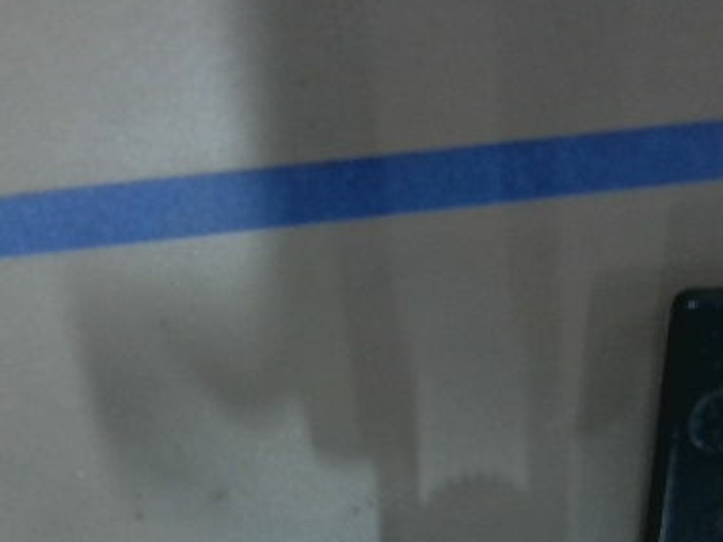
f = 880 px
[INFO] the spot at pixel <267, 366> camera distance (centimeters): 15.3
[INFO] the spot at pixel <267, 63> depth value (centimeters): 13.8
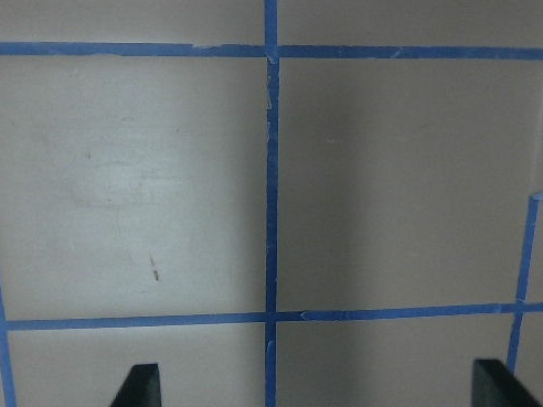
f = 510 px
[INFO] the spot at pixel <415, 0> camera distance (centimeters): 40.9
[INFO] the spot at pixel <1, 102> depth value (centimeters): 40.4
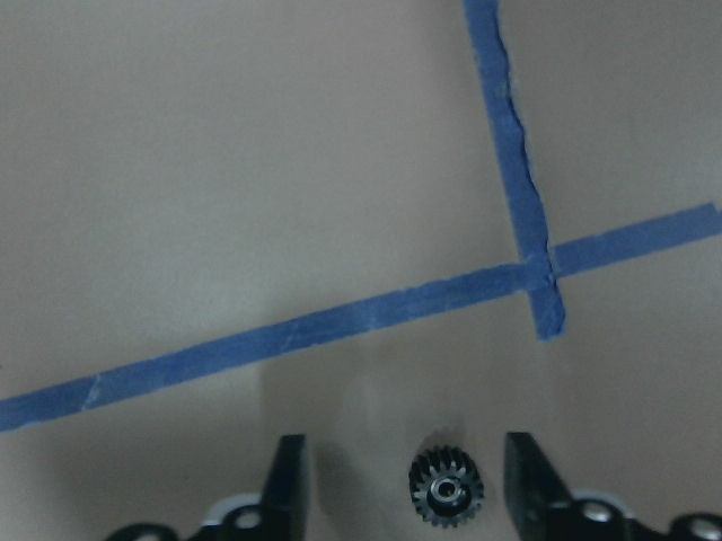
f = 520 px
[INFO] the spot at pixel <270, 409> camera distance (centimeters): 16.0
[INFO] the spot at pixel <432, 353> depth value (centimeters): 15.9
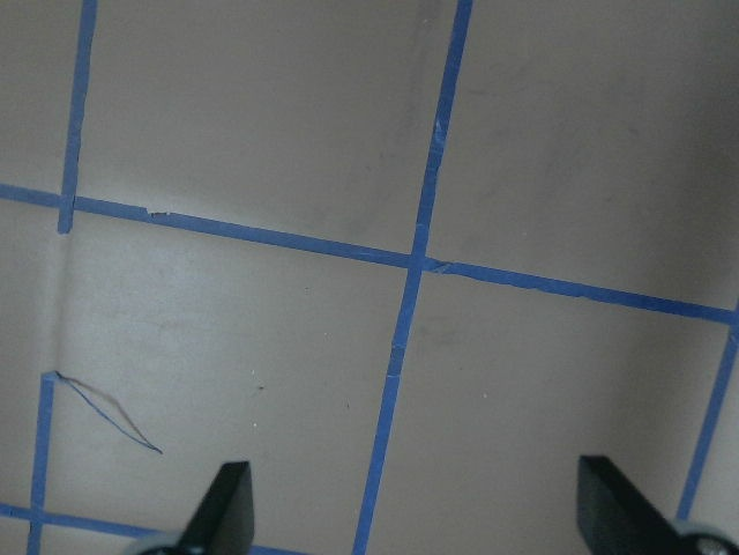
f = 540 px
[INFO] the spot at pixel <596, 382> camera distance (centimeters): 39.2
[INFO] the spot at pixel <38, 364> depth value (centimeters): 38.7
